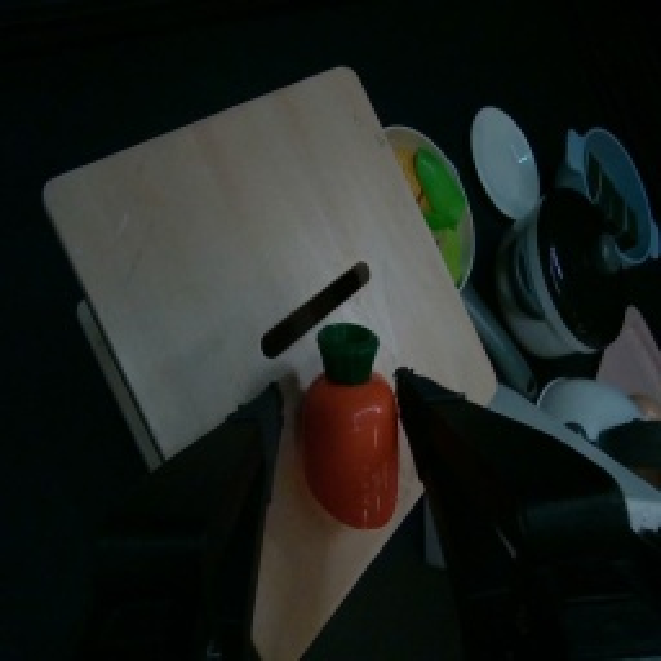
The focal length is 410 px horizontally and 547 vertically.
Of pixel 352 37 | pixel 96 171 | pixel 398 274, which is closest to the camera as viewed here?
pixel 96 171

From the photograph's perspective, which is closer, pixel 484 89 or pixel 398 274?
pixel 398 274

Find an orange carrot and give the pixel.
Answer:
(349, 445)

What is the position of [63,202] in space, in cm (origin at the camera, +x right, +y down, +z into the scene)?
(-9.2, -3.4, 13.8)

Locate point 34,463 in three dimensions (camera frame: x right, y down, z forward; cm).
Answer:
(-16.2, 5.3, 21.9)

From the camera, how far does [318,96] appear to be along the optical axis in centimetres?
19.2

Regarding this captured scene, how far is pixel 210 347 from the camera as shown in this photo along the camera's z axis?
0.149 metres

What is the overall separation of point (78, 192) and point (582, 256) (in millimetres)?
364

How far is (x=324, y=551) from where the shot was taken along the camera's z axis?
0.150 metres

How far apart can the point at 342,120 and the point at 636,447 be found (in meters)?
0.276

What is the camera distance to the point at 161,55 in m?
0.296

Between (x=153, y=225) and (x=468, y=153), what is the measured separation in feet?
1.190

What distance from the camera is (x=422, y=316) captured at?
0.193 m

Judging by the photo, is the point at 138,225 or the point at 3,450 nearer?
the point at 138,225

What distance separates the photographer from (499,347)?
0.339 metres

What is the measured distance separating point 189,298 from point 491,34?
1.609ft

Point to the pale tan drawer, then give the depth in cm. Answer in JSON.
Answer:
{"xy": [223, 246], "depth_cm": 15.8}

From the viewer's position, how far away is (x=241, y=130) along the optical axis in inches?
6.72

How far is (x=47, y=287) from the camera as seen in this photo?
236mm
